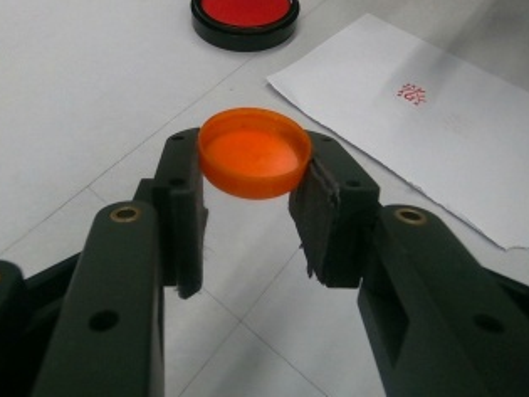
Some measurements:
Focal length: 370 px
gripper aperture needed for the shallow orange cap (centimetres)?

2.5 centimetres

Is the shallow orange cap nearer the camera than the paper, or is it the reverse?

the shallow orange cap

